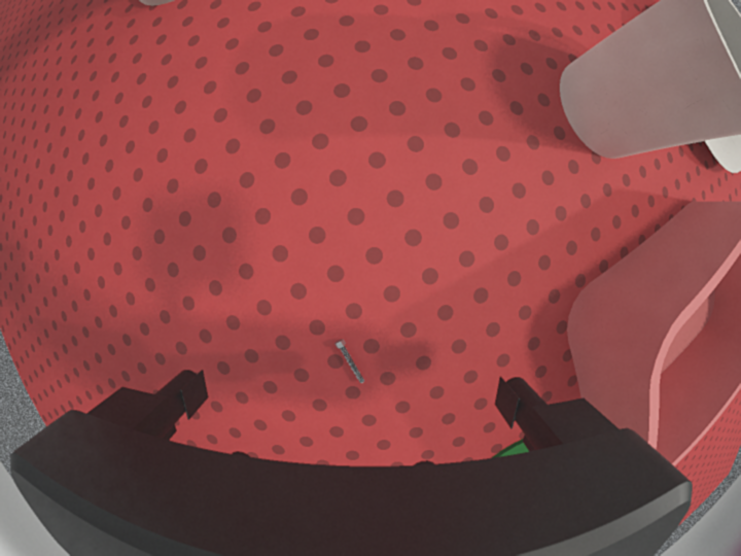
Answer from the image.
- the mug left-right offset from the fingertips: 4.9 inches to the right
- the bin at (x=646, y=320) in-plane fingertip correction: 5.2 inches to the right, then 0.9 inches up
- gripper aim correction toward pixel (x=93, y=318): 7.2 inches to the left, then 0.2 inches up
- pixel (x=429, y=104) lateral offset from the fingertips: 1.5 inches to the right
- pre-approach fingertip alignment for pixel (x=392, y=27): 0.8 inches to the right, then 6.7 inches up
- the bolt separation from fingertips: 2.1 inches
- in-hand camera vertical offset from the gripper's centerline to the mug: 4.8 inches up
